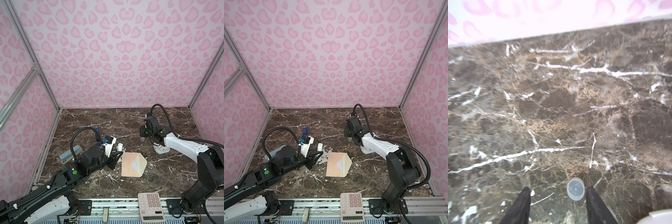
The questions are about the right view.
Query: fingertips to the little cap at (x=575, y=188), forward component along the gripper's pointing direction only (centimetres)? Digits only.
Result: 6.3
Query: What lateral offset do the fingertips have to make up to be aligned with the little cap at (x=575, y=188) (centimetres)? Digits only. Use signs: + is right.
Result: 3.1
